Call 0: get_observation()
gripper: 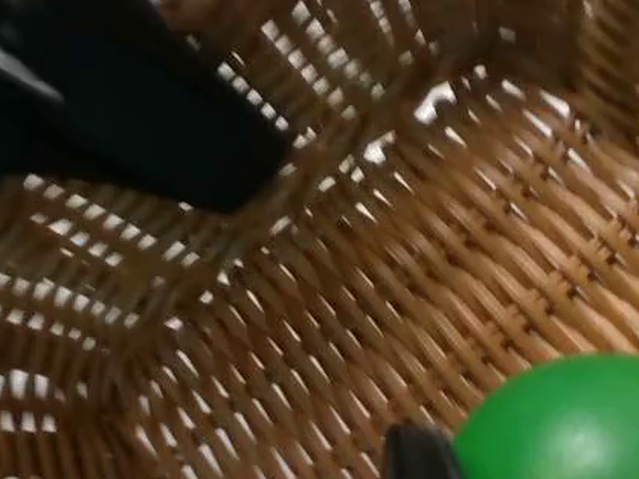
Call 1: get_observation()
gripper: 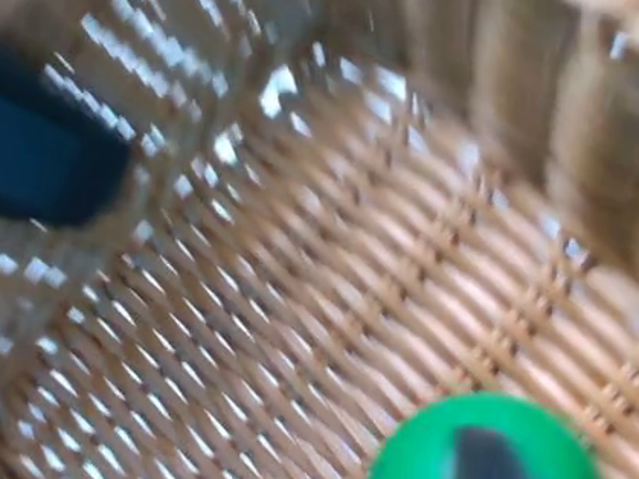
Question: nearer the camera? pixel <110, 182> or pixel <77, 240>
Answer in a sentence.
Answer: Between pixel <110, 182> and pixel <77, 240>, the lens is nearest to pixel <110, 182>.

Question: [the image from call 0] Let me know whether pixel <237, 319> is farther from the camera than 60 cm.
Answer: No.

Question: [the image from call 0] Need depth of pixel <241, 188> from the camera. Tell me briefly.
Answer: The distance between the lens and pixel <241, 188> is 21 cm.

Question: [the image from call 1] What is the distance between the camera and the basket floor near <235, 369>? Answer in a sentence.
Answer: Relative to the camera, the basket floor near <235, 369> sits at a depth of 26 cm.

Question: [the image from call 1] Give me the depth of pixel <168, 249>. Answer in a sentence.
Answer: Relative to the camera, pixel <168, 249> sits at a depth of 28 cm.

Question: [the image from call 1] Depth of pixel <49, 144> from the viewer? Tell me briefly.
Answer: The picture puts pixel <49, 144> at a depth of 19 cm.

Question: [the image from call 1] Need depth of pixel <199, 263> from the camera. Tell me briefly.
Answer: The picture puts pixel <199, 263> at a depth of 27 cm.

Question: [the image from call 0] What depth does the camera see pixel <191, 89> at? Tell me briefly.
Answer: Along the camera's viewing axis, pixel <191, 89> is 19 cm out.

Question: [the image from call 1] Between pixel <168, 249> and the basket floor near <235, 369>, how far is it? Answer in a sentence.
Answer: The segment joining the basket floor near <235, 369> and pixel <168, 249> has a length of 4 cm.

